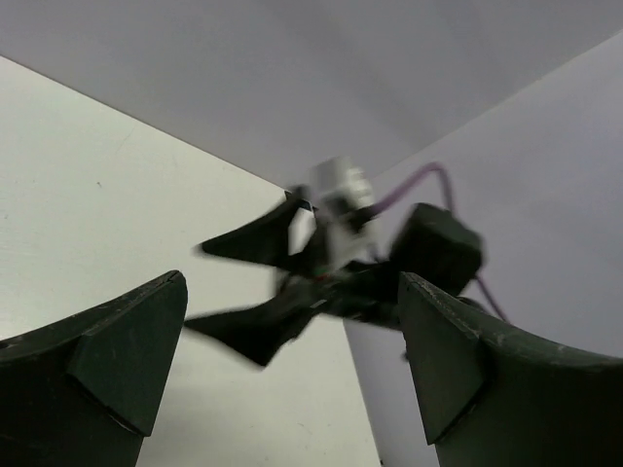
* **farther-by the spot at column 364, row 29 vs the spot at column 84, row 225:** 10.7 centimetres
* **the spot at column 165, row 125/the spot at column 332, row 134 farther from lens:** the spot at column 332, row 134
* **the spot at column 227, row 279 depth (from camera):** 69.9 centimetres
* **the spot at column 396, row 71 distance from viewpoint:** 73.0 centimetres
